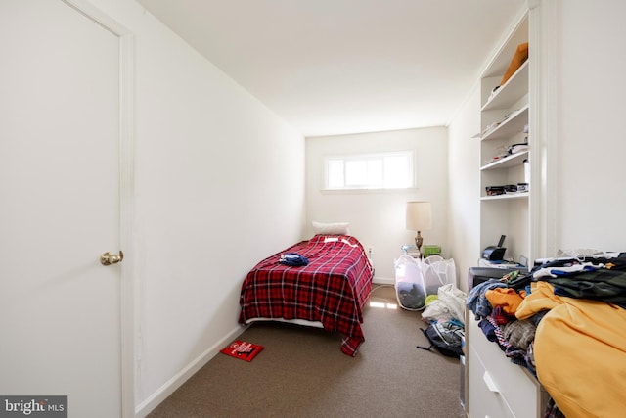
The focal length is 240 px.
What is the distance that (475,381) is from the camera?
119 centimetres

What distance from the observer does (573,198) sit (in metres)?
1.13

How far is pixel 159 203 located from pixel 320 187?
298 centimetres

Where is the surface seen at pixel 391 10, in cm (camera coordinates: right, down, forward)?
(48, -122, 146)

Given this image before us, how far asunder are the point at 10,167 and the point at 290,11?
62.2 inches

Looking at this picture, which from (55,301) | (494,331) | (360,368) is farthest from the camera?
(360,368)

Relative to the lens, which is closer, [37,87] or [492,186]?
[37,87]

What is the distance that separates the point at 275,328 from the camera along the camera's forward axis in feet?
8.00

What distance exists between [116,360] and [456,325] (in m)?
2.56

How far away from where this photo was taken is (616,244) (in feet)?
2.99

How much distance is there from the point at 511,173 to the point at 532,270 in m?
1.49

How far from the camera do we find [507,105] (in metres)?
2.01

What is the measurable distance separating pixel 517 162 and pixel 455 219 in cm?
149

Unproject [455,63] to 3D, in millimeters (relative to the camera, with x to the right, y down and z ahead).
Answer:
(1218, -1247, 2031)

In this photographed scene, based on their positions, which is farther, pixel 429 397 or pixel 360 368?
pixel 360 368

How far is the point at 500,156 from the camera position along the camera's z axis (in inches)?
78.0

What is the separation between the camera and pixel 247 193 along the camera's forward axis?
2.56m

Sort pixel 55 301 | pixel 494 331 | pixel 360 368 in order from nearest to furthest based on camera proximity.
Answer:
pixel 494 331, pixel 55 301, pixel 360 368

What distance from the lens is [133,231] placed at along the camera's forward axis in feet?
4.52

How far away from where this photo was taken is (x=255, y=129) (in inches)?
107

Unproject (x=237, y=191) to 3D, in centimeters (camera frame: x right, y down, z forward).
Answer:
(-76, -18, 237)

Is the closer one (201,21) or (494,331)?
(494,331)

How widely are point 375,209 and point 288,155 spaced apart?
167 cm
